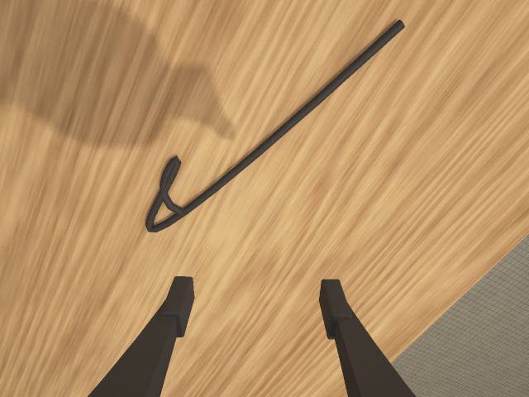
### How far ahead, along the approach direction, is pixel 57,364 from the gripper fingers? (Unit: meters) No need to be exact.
0.10 m.

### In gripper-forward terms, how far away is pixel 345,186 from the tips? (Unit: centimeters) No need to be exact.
11 cm.

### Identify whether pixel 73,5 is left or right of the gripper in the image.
Left.

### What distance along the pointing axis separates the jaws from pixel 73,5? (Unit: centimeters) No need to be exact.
10 cm.

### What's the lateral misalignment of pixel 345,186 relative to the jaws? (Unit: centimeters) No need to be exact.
6 cm to the right.

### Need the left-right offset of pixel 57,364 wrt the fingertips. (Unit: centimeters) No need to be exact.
17 cm to the left.

